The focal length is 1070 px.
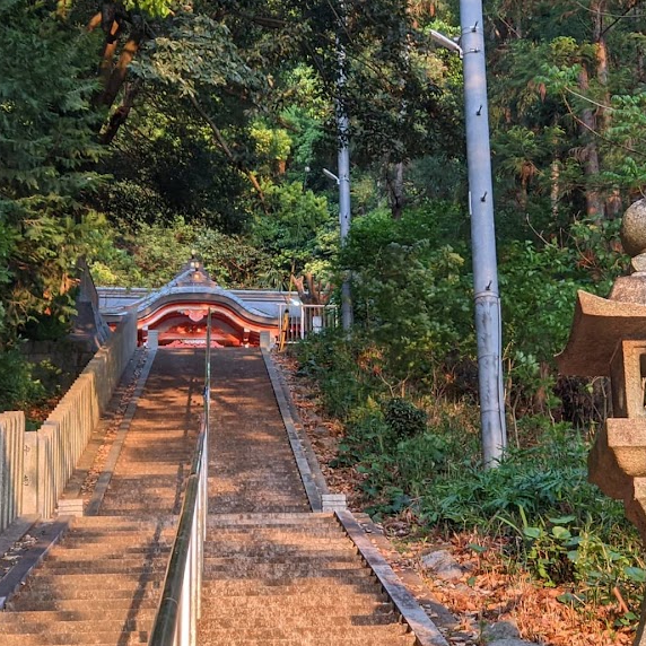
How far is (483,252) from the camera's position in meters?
12.4

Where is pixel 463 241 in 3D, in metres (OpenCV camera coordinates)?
(3.04, -1.77, 23.09)

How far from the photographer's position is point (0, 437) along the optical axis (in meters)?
10.4

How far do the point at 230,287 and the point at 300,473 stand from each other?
2815 cm

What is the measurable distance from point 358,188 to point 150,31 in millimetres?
28092

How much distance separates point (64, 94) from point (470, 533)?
26.9 feet

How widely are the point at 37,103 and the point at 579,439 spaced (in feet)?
26.9

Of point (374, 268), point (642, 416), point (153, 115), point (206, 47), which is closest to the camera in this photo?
point (642, 416)

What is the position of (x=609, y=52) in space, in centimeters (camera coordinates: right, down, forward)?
(714, -674, 2662)

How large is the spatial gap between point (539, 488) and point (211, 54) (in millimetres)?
8600

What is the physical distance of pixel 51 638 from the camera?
707 centimetres

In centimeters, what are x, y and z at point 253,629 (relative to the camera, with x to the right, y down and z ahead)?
(-47, 208, 721)

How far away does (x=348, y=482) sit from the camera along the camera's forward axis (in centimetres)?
1350

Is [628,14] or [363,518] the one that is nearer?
[363,518]

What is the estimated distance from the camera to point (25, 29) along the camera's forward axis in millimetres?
15036

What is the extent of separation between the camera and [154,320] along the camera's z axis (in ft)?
112

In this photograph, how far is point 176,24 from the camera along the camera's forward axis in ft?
52.6

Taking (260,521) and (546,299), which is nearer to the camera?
(260,521)

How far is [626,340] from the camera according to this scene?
599 centimetres

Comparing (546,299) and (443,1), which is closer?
(546,299)

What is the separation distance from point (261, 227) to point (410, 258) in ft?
77.9

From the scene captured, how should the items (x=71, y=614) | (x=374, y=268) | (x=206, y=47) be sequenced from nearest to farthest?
(x=71, y=614) → (x=206, y=47) → (x=374, y=268)

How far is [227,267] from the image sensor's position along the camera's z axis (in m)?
44.6
